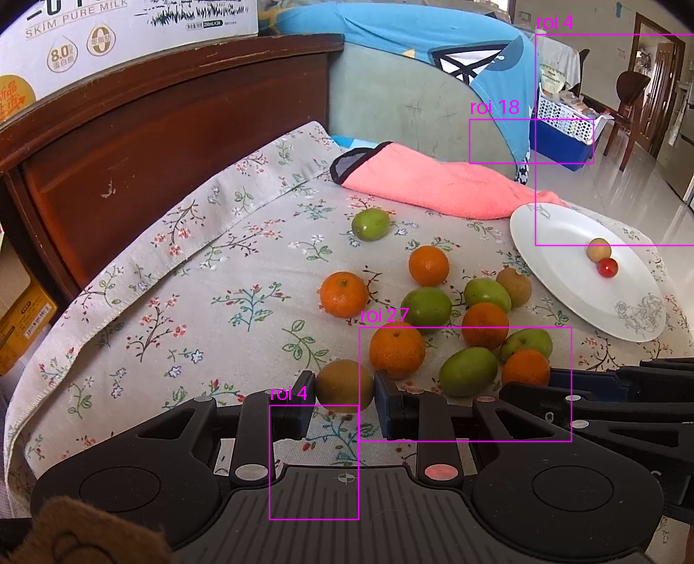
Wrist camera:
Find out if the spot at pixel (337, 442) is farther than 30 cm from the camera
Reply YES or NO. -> NO
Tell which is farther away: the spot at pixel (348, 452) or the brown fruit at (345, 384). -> the spot at pixel (348, 452)
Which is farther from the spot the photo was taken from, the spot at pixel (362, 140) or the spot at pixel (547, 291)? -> the spot at pixel (362, 140)
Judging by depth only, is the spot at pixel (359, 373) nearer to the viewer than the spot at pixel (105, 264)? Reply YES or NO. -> YES
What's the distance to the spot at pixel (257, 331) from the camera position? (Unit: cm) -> roughly 21.4 cm
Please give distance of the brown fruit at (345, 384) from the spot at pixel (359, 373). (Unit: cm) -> roughly 0.8 cm
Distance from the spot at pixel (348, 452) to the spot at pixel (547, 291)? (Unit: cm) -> roughly 21.2 cm
